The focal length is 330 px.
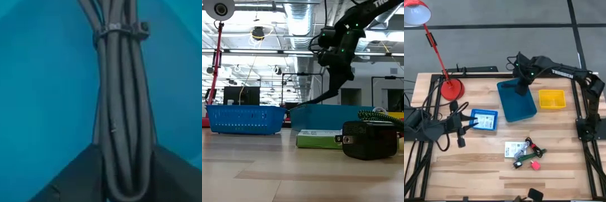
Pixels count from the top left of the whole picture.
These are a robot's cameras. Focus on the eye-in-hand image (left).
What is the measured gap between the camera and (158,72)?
227 millimetres

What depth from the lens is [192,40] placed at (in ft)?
0.742

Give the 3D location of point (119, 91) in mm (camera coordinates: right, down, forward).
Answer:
(6, -3, 109)

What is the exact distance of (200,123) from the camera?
0.228 metres

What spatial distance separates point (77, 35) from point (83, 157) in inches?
5.93

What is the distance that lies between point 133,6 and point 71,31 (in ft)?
0.371

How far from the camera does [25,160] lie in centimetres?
23.6

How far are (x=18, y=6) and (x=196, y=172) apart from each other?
7.43 inches

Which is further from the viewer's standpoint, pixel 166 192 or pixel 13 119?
pixel 13 119

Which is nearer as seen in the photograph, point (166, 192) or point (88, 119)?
point (166, 192)

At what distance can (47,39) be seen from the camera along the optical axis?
0.232m

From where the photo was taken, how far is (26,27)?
232mm

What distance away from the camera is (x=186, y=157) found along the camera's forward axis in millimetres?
229

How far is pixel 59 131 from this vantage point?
0.767 feet

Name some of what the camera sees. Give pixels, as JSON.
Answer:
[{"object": "bundled black cable", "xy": [117, 89]}]

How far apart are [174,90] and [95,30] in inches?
4.64

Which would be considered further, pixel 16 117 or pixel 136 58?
pixel 16 117

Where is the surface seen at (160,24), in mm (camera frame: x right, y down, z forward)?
(41, -53, 227)
